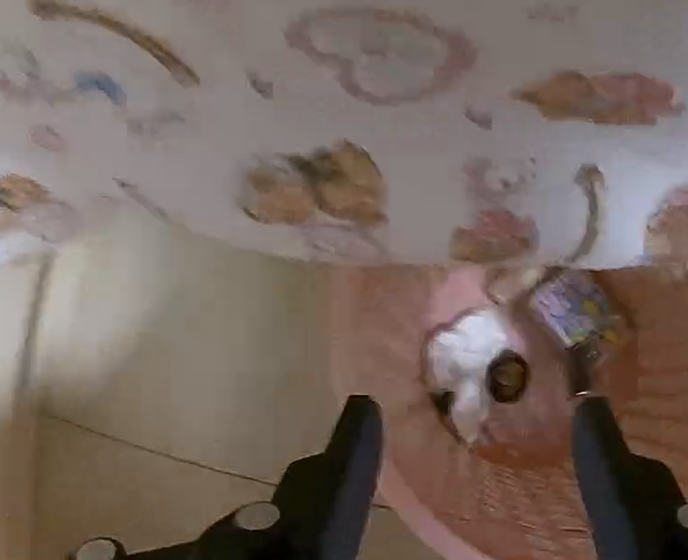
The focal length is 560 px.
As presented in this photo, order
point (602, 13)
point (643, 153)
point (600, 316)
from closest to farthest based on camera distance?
point (602, 13), point (643, 153), point (600, 316)

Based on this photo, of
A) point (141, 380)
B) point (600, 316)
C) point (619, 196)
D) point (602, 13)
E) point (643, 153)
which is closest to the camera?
point (602, 13)

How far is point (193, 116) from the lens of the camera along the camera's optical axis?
11.1cm

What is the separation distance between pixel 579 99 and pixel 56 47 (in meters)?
0.099

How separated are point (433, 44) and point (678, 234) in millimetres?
106

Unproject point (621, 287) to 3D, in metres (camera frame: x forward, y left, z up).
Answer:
(0.380, -0.205, -0.006)

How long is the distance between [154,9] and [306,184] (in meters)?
0.063

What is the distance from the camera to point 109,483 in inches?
16.77

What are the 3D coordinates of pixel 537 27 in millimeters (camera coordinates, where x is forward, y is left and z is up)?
(71, -26, 36)

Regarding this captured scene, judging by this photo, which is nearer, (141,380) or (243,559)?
(243,559)

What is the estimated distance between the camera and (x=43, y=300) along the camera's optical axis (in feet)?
1.432

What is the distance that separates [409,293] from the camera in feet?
1.045

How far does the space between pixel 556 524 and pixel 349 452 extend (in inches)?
9.07

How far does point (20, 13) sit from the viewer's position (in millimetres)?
79

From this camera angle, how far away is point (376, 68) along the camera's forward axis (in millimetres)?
91

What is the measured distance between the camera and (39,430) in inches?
17.21

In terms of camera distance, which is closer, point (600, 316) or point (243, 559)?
point (243, 559)

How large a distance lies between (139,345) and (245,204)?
35.2cm

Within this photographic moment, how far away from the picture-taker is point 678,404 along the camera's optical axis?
1.031 feet

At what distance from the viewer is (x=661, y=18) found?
0.200ft

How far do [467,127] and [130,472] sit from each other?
1.386 ft

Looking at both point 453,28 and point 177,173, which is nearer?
point 453,28

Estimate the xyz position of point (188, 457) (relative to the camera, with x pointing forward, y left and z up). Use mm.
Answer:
(426, 130, -140)
